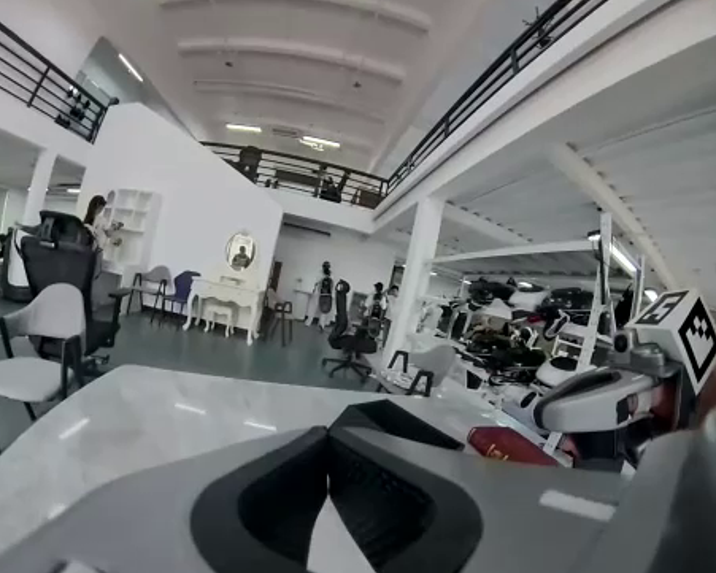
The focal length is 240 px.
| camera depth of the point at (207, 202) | 327.5 cm |
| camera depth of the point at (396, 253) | 554.6 cm |
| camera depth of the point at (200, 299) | 314.6 cm |
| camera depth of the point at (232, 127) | 702.5 cm |
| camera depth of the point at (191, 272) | 321.4 cm |
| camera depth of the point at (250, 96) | 576.1 cm |
